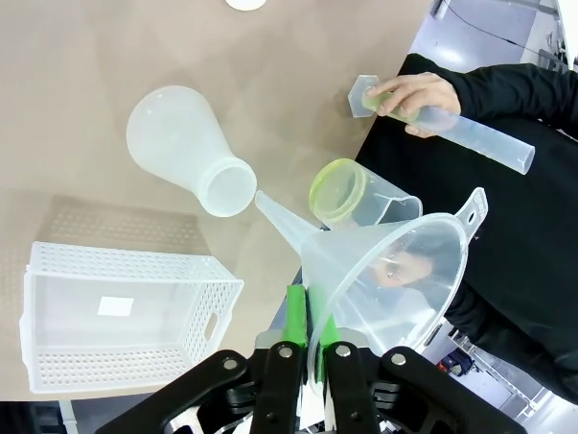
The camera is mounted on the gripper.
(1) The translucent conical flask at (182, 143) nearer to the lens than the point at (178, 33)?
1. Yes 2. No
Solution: 1
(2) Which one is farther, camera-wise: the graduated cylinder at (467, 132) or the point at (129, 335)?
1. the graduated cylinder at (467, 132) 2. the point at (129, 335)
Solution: 2
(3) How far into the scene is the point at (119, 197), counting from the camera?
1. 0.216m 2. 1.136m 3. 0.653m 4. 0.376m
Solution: 4
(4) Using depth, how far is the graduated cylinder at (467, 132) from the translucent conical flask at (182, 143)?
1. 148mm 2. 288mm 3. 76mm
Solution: 2
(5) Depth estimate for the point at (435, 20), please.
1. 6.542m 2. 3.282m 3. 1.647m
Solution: 3
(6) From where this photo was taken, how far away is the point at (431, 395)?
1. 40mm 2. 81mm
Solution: 2
